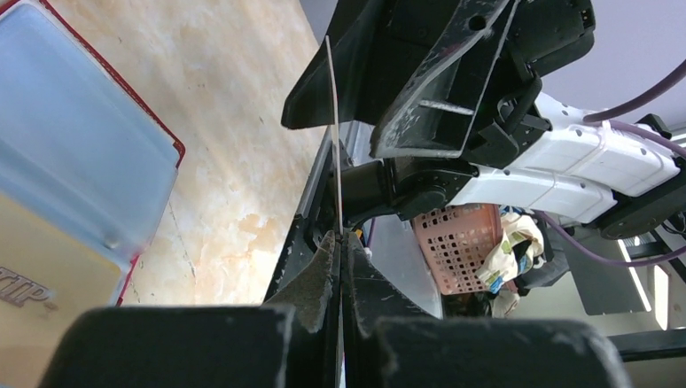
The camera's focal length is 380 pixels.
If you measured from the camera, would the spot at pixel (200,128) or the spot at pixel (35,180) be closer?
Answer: the spot at pixel (35,180)
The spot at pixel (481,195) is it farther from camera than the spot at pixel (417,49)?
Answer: yes
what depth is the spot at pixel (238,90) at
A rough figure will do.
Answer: 32 cm
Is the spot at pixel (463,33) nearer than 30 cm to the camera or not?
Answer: yes
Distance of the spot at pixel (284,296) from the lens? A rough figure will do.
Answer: 8 cm
